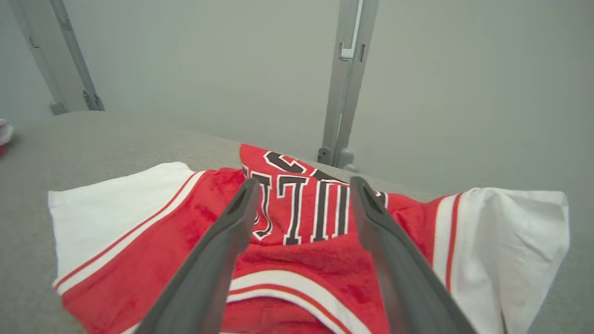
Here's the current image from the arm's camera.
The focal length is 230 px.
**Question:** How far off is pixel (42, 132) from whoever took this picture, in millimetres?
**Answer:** approx. 334 millimetres

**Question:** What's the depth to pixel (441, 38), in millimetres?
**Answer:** approx. 382 millimetres

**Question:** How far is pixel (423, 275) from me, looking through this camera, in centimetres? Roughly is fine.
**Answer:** approx. 6 centimetres

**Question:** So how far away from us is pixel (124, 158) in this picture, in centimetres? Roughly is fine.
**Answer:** approx. 28 centimetres

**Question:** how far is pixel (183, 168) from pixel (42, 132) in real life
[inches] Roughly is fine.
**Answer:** approx. 11 inches

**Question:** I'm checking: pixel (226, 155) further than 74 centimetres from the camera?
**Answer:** no

